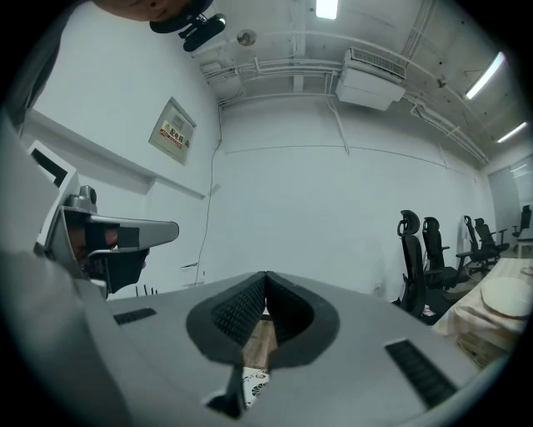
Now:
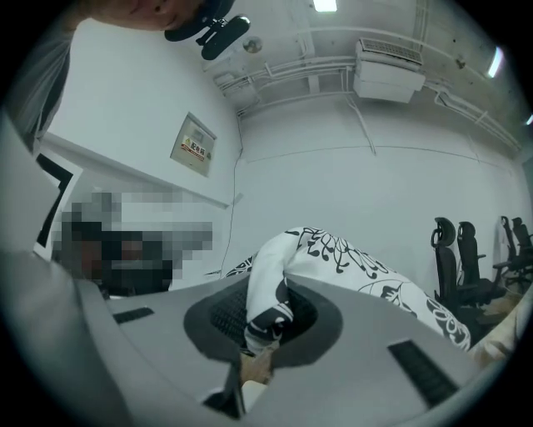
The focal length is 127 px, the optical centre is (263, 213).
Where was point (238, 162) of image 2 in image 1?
[216, 152]
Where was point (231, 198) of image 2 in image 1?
[207, 188]
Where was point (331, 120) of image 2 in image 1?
[311, 119]
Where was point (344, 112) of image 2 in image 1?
[323, 113]
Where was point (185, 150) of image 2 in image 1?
[164, 136]
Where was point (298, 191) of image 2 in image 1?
[275, 184]
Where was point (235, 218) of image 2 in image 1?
[211, 209]
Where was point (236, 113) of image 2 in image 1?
[217, 103]
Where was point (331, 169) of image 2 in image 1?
[307, 165]
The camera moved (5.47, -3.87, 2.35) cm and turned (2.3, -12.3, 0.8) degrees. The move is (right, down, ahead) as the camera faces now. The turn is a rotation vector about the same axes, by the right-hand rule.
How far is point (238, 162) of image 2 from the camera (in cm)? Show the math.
Match in image 1: (216, 152)
Lens distortion: small
Without the rotation = (216, 152) rotated by (-2.3, 12.3, -0.8) degrees = (245, 162)
Parallax in x = 245 − 238 = 7 px, too small to triangulate
Depth by eye ≈ 164.3 cm
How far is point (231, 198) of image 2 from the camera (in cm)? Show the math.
Match in image 1: (207, 188)
Lens distortion: small
Without the rotation = (207, 188) rotated by (-2.3, 12.3, -0.8) degrees = (237, 195)
Parallax in x = 237 − 231 = 6 px, too small to triangulate
Depth by eye ≈ 153.1 cm
